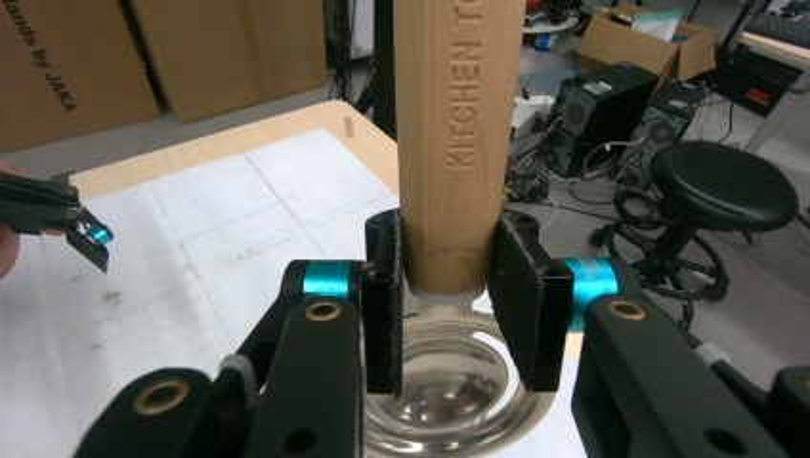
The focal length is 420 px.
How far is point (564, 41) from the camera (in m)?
2.702
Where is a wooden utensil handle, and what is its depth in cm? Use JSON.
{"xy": [459, 123], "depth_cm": 8.4}
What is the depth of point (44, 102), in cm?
152.1
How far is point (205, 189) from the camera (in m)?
0.541
